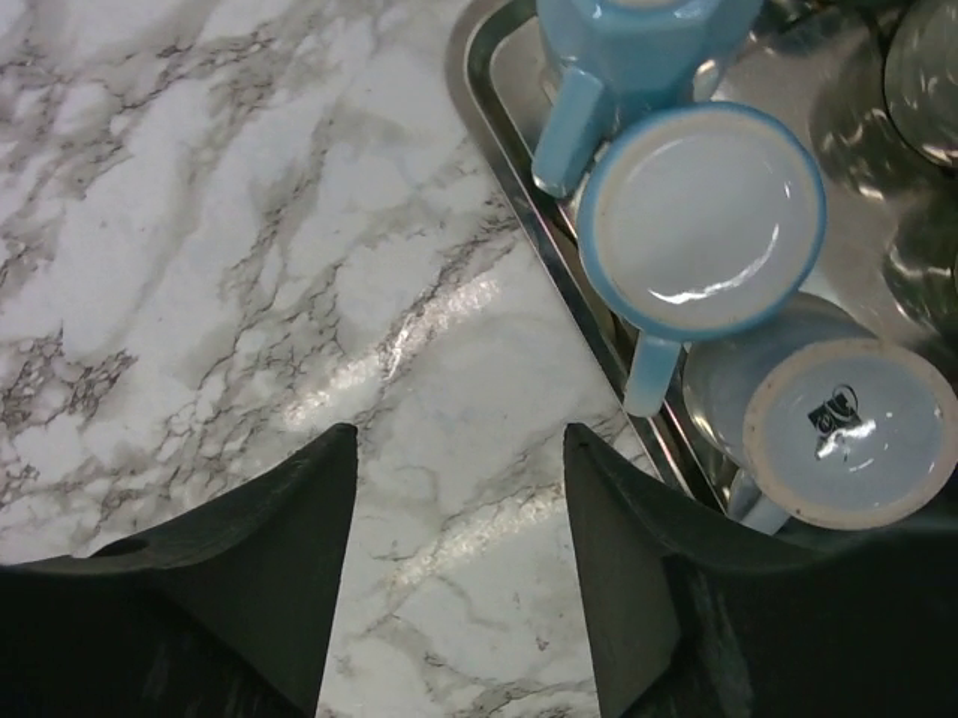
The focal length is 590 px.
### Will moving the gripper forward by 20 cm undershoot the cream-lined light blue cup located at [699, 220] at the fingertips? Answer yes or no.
no

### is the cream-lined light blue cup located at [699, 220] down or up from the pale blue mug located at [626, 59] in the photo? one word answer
down

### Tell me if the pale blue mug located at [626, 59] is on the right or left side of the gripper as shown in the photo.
right

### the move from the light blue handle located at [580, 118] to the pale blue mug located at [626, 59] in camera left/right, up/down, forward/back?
right 1.3 cm, then up 1.3 cm, then back 1.9 cm

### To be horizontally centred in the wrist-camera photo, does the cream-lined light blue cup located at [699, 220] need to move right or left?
left

